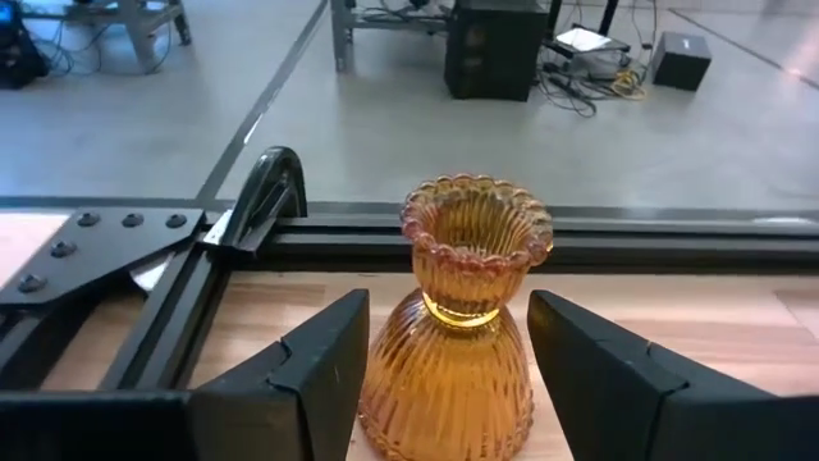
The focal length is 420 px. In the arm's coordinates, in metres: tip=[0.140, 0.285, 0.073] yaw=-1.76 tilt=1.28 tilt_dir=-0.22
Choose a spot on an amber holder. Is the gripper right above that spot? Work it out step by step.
Amber holder: pixel (461, 320)
Going straight down, the gripper lands at: (448, 320)
Offset right in the picture: about 0.003 m
Offset up in the picture: about -0.001 m
Picture right, in the arm's axes = (cos(yaw), sin(yaw)) = (cos(-1.76), sin(-1.76)) = (-0.188, -0.982)
Picture up, in the arm's axes = (-sin(yaw), cos(yaw)) = (0.982, -0.188)
Move = offset right * picture right + offset up * picture up = 0.003 * (-0.188, -0.982) + (-0.001) * (0.982, -0.188) = (-0.002, -0.003) m
Target = tip + move = (0.140, 0.285) + (-0.002, -0.003) = (0.138, 0.282) m
Length of the move = sqrt((-0.002)^2 + (-0.003)^2) = 0.004 m
Lined up (within 0.02 m)? 0.004 < 0.02, so yes
